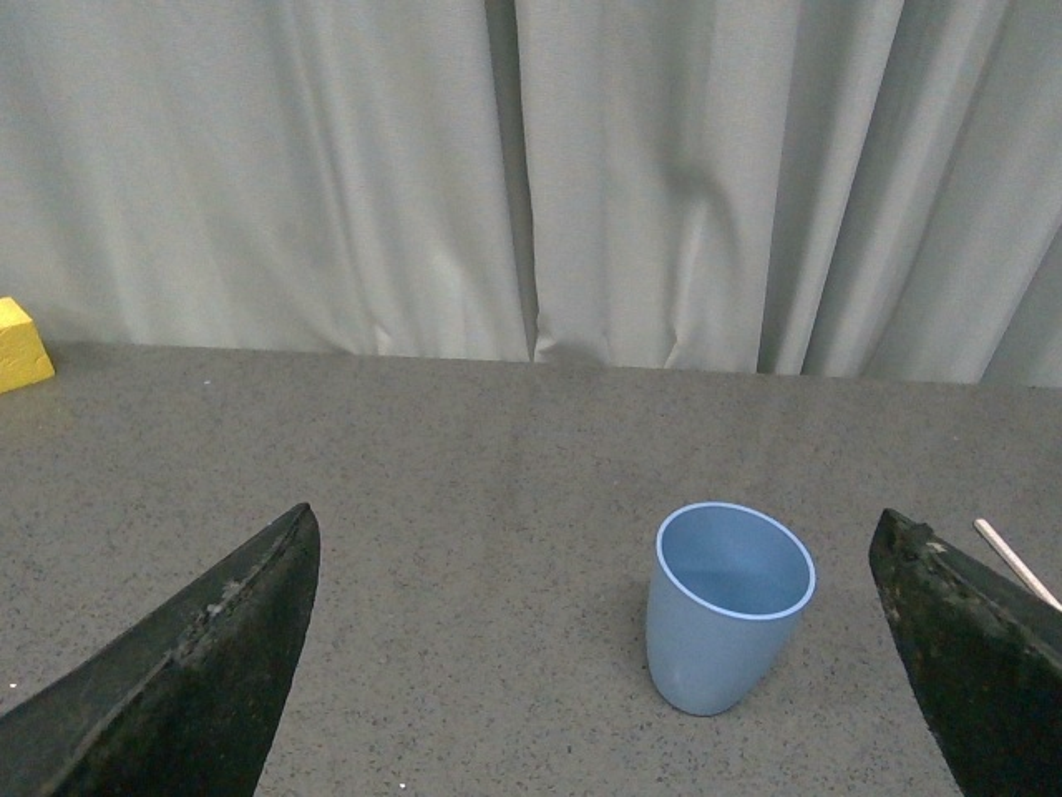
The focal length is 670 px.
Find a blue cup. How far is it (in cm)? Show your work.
Pixel: (732, 588)
Edges: (716, 712), (743, 506)
Size in pixels = sqrt((743 - 716)^2 + (712 - 506)^2) = 208 px
True size: about 11.4 cm
Distance = focal length * true size / size in pixels = 670 * 11.4 / 208 = 36.7 cm
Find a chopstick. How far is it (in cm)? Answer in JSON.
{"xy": [983, 523], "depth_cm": 53.4}
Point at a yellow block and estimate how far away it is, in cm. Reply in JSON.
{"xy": [24, 357], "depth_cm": 60.1}
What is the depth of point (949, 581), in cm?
8.0
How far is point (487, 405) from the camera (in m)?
0.635
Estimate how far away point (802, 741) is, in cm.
36.3
